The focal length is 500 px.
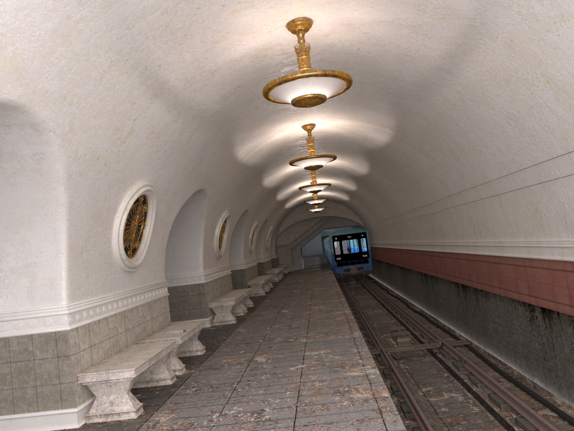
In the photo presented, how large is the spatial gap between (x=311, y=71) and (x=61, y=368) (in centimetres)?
393

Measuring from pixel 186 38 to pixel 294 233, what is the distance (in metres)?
25.7

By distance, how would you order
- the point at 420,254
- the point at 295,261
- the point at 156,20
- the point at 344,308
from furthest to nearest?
the point at 295,261 → the point at 420,254 → the point at 344,308 → the point at 156,20

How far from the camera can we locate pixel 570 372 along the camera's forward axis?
256 inches

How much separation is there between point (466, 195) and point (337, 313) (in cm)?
366

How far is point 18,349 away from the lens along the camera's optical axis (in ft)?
16.7

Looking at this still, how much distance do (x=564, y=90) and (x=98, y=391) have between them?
5.52 metres

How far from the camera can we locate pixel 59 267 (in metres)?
5.09

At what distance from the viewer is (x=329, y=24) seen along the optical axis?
568 cm

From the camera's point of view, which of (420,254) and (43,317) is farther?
(420,254)

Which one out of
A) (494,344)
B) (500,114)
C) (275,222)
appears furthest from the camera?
(275,222)

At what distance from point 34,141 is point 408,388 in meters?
6.52

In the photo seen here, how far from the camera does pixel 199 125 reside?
7.25 metres

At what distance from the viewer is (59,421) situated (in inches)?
197

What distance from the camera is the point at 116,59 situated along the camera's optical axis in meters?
4.47

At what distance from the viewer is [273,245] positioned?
1142 inches

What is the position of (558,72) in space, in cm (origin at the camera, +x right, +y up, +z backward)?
(253, 134, -464)

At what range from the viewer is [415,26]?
541 cm

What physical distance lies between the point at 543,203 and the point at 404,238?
1089 cm

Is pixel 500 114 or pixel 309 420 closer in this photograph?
pixel 309 420

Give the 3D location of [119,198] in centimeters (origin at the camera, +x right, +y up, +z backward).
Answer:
(-207, 20, -613)

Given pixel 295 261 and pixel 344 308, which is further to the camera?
pixel 295 261

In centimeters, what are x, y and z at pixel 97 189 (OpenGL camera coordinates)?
(-210, 29, -551)
